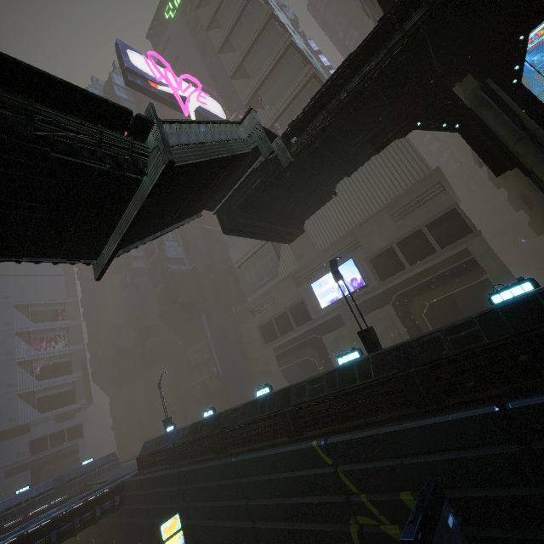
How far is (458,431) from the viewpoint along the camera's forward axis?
25.1ft

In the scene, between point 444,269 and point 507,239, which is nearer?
point 444,269

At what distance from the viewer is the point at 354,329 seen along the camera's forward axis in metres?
25.4

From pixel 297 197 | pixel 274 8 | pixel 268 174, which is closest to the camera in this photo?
pixel 268 174

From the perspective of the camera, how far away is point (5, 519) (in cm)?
2659

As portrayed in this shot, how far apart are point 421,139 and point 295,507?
6812 centimetres

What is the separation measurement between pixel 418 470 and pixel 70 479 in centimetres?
3935

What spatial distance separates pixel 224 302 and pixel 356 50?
35623mm

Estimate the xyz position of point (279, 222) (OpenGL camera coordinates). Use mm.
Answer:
(442, 3045, -16656)

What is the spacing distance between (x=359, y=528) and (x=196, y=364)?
36030 millimetres

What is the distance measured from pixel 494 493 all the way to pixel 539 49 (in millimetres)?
20533

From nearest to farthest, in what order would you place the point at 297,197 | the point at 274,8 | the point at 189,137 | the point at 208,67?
the point at 189,137, the point at 297,197, the point at 274,8, the point at 208,67

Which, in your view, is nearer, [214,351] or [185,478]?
[185,478]

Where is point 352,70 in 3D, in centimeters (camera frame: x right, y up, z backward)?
(311, 782, -1054)

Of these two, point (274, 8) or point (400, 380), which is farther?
point (274, 8)

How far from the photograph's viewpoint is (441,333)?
8.88 metres

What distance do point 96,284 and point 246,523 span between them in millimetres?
71263

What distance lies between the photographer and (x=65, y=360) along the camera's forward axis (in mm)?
57406

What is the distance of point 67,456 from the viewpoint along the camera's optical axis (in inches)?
1967

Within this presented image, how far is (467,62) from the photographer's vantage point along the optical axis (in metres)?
10.7

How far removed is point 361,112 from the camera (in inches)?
458

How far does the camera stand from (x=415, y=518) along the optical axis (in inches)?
253

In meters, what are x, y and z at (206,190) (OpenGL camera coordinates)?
(-2.77, 3.46, -11.59)
